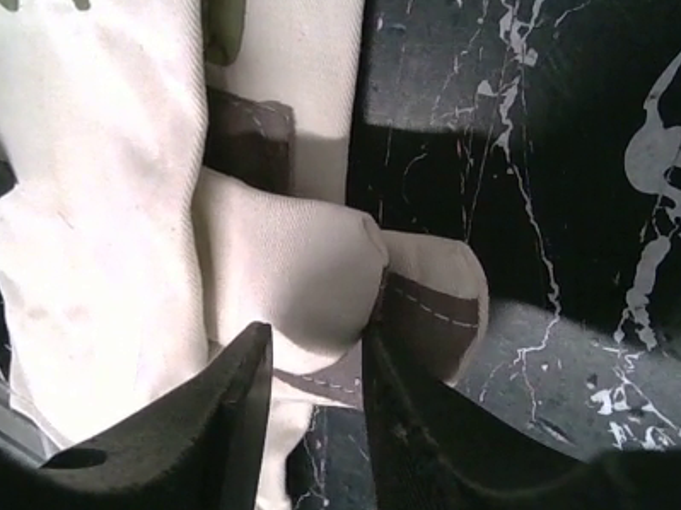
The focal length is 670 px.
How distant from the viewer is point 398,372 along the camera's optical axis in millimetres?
109

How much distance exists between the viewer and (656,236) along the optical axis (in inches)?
5.17

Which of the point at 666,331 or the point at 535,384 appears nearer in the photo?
the point at 666,331

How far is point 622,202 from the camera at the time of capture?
0.132m

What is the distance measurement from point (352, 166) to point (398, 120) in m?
0.018

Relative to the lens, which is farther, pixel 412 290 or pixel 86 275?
pixel 86 275

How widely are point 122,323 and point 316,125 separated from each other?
9.5 centimetres

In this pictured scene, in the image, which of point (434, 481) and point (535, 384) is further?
point (535, 384)

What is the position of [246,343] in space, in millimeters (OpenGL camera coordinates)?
(-18, -17, -126)

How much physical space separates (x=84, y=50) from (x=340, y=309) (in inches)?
3.48

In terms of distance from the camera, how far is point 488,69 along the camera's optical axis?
135 millimetres

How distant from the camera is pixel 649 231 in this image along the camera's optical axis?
0.132 meters

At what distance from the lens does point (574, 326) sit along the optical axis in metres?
0.149

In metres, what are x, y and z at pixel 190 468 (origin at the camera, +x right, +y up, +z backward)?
(-0.016, -0.023, -0.073)

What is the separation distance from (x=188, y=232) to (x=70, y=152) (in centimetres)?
5.1

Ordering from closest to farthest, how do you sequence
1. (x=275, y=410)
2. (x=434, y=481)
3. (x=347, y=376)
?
1. (x=434, y=481)
2. (x=347, y=376)
3. (x=275, y=410)

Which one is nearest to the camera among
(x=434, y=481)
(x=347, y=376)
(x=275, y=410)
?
(x=434, y=481)

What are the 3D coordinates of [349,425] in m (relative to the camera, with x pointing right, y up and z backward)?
(0.003, -0.052, -0.205)

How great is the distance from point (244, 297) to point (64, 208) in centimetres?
7.6

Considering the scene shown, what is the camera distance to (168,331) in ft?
0.578

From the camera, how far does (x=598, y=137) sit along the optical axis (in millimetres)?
129

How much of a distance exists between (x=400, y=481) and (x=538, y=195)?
0.079m

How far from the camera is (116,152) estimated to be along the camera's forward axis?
169mm
